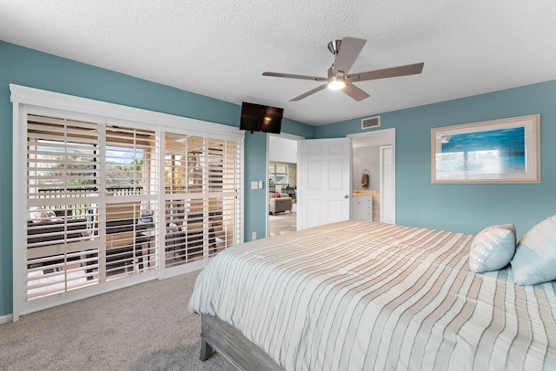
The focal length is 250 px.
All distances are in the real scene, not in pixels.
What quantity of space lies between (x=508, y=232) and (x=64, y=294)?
353cm

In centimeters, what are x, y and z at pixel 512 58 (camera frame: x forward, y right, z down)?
(233, 220, -120)

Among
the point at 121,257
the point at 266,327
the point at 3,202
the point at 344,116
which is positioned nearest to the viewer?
the point at 266,327

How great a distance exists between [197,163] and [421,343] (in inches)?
119

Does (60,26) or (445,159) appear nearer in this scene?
(60,26)

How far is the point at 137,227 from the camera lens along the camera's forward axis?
2.81 meters

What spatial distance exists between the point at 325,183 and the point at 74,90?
3700 millimetres

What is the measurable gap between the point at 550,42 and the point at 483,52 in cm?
45

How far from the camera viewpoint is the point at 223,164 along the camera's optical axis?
354cm

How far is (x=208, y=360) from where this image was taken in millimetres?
1687

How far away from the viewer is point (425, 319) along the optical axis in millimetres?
888

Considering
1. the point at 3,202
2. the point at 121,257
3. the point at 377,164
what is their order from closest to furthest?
the point at 3,202, the point at 121,257, the point at 377,164

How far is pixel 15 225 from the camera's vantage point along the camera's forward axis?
2.08 metres

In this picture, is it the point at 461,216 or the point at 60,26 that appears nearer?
the point at 60,26

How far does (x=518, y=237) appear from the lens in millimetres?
3206

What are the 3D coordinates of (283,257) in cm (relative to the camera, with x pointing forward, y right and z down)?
(152, 3, 44)

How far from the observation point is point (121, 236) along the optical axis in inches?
107

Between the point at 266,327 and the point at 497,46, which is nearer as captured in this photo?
the point at 266,327

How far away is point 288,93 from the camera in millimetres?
3277

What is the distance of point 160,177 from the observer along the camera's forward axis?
2973mm

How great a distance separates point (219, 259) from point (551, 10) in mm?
2787

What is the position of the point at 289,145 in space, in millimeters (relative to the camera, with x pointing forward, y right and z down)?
(9474, 435, -1529)

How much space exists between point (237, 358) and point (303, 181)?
3.62m
